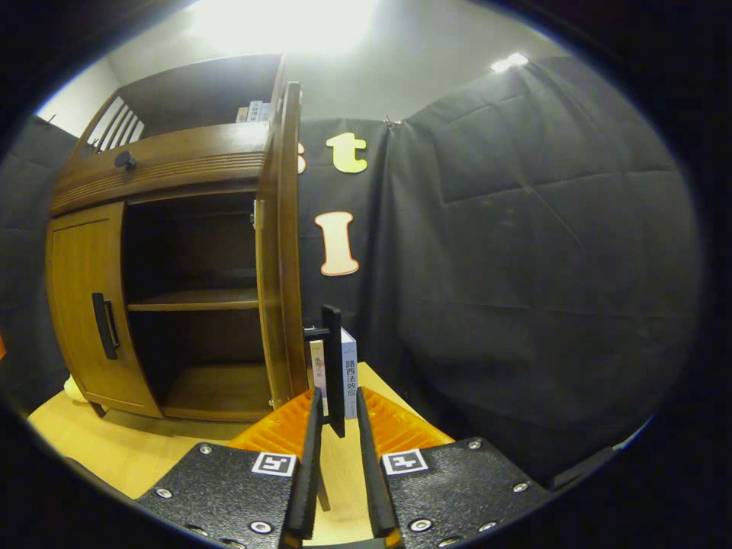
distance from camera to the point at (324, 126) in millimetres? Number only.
1089
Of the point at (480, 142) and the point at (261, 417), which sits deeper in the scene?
point at (480, 142)
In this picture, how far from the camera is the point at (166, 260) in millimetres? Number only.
608
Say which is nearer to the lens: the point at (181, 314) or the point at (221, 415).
point at (221, 415)
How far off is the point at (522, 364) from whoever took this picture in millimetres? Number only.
526
